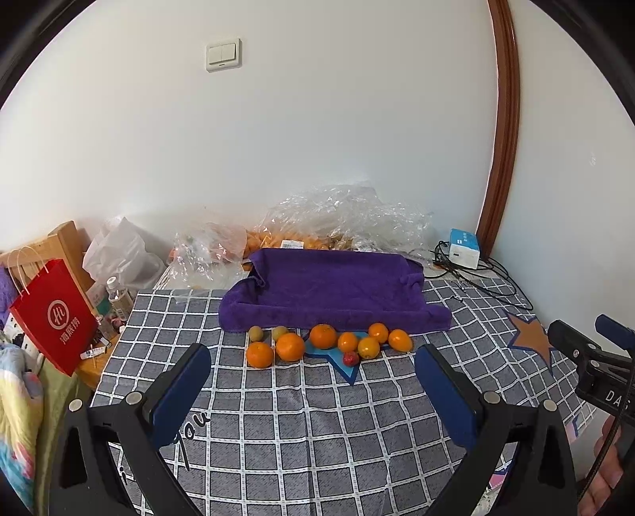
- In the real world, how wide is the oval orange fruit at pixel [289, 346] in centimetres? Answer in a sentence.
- Measured across, the oval orange fruit at pixel [289, 346] comes to 4.2 cm.
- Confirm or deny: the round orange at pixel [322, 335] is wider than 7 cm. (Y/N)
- N
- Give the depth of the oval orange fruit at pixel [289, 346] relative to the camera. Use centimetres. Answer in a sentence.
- The depth of the oval orange fruit at pixel [289, 346] is 33.0 cm.
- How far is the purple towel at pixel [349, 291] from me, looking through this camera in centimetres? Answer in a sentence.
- The camera depth at the purple towel at pixel [349, 291] is 48.4 cm.
